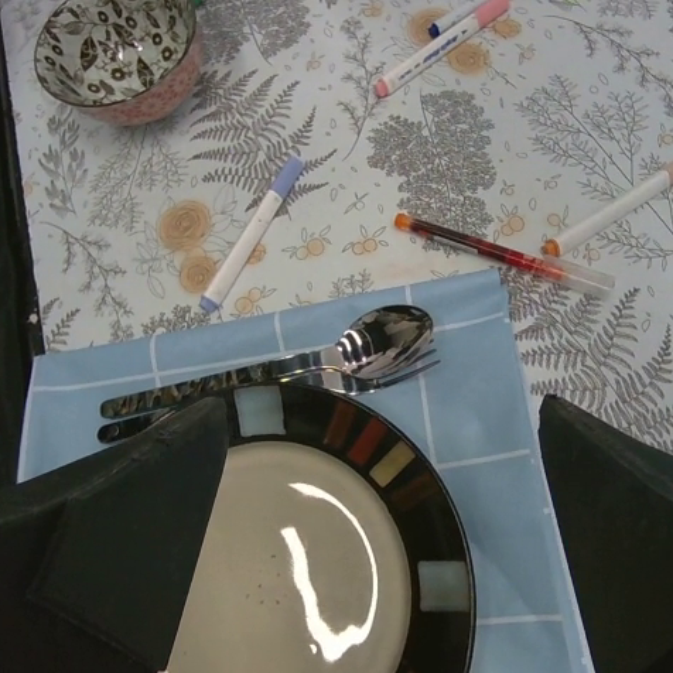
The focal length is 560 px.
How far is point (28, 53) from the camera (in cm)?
46.4
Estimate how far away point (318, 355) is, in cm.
33.5
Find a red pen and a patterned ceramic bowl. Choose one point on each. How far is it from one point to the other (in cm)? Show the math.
Red pen: at (580, 277), depth ≈ 33.3 cm
Patterned ceramic bowl: at (119, 57), depth ≈ 42.3 cm
Difference in the image plane ≈ 36.9 cm
Depth difference = 42.3 - 33.3 = 9.0 cm
Distance = √(difference in the image plane² + depth difference²) = √(36.9² + 9.0²) = 38.0 cm
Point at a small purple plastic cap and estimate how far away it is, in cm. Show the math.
Pixel: (291, 171)
Edge pixels: (277, 194), (299, 159)
Apparent span = √((299 - 277)² + (194 - 159)²) = 41 px
Real span ≈ 3.0 cm
Distance from the camera = focal length × real span / apparent span = 560 × 3.0 / 41 = 41.0 cm
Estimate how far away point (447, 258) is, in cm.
35.7
